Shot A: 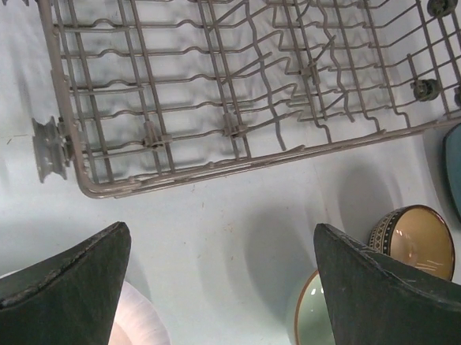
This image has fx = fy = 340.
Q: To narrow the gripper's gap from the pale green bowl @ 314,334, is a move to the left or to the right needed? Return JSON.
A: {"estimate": "right"}
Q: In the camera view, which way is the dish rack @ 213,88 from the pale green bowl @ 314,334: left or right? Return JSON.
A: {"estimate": "left"}
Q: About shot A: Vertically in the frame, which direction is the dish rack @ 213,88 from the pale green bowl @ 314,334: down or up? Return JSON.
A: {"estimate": "up"}
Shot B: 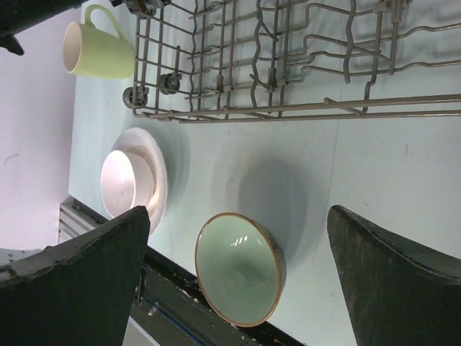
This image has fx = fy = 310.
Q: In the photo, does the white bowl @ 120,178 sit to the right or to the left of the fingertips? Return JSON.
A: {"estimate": "left"}
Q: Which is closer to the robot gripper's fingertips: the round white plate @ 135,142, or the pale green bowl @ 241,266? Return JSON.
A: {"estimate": "pale green bowl"}
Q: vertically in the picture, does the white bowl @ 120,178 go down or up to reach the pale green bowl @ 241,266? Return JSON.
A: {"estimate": "down"}
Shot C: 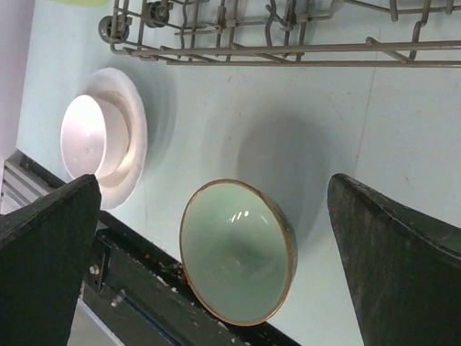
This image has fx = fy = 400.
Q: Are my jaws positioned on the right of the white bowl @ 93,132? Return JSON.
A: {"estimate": true}
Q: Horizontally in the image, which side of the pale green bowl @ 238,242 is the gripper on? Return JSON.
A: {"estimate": "left"}
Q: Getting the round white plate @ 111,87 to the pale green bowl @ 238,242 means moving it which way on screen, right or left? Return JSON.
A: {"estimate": "right"}
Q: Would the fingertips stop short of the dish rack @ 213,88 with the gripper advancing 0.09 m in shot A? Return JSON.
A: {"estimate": true}
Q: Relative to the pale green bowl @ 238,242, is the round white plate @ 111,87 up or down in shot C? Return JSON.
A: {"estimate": "up"}
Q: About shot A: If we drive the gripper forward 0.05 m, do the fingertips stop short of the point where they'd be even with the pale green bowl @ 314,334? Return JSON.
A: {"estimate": false}
